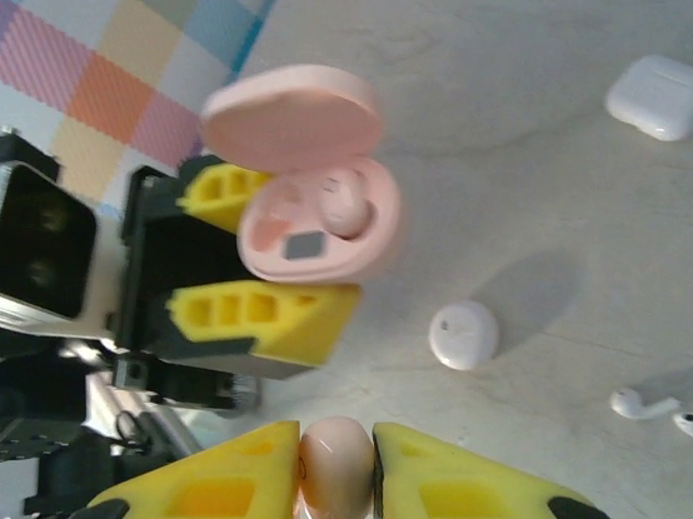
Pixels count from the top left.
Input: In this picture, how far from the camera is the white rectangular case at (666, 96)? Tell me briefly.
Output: 30.8 centimetres or so.
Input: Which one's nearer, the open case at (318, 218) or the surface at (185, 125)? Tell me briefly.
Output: The closer one is the open case at (318, 218).
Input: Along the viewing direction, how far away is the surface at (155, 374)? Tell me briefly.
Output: Looks like 19.1 centimetres.
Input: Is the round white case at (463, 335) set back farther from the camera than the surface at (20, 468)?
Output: Nope
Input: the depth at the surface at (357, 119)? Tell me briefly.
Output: Somewhere near 13.8 centimetres.
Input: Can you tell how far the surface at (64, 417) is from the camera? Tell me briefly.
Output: It's 27.5 centimetres away.
